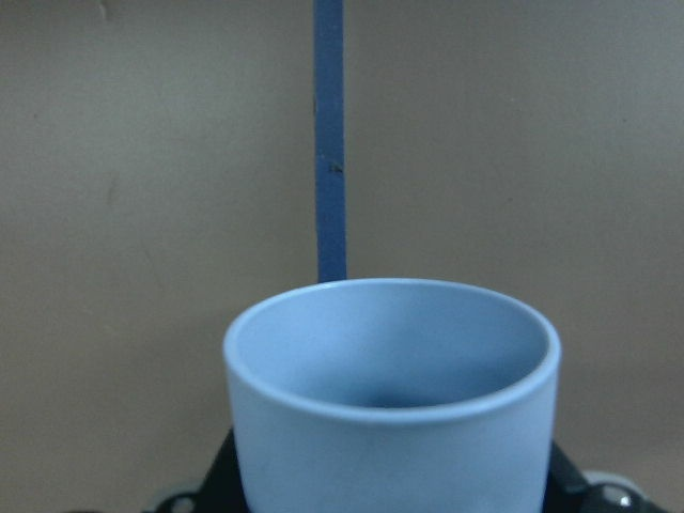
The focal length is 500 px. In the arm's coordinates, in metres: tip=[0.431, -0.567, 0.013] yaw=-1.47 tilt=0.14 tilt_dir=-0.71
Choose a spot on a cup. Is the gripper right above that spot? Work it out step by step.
Cup: pixel (388, 394)
Spot straight below the gripper: (373, 418)
Error right in the picture ≈ 0.004 m
Error up in the picture ≈ 0.011 m
Picture right, in the arm's axes = (cos(yaw), sin(yaw)) = (cos(-1.47), sin(-1.47)) = (0.101, -0.995)
Picture up, in the arm's axes = (-sin(yaw), cos(yaw)) = (0.995, 0.101)
Move = error right * picture right + error up * picture up = 0.004 * (0.101, -0.995) + 0.011 * (0.995, 0.101) = (0.011, -0.003) m
Target = tip + move = (0.431, -0.567) + (0.011, -0.003) = (0.442, -0.570) m
Length of the move = sqrt(0.011^2 + (-0.003)^2) = 0.011 m
Lined up (within 0.02 m)? 0.011 < 0.02, so yes
